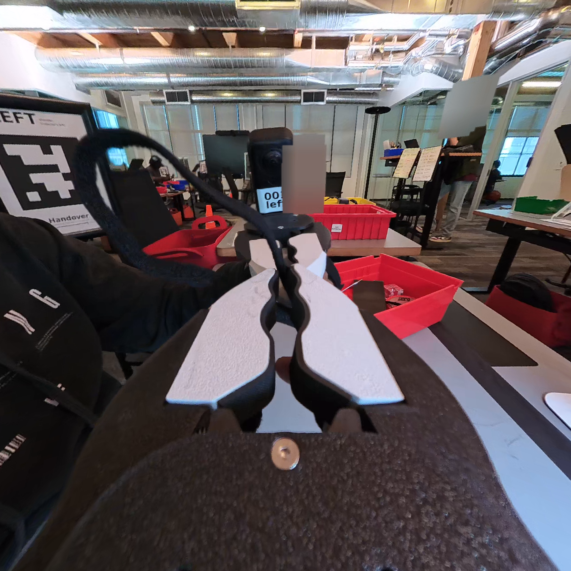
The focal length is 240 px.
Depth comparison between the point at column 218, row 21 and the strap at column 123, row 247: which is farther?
The point at column 218, row 21
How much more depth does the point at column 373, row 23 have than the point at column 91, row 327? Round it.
101 inches
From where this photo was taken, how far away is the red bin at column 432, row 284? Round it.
22 inches
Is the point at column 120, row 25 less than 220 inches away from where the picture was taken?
Yes
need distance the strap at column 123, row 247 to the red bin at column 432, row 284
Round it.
24 inches
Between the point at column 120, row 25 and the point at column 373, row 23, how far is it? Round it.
121 inches
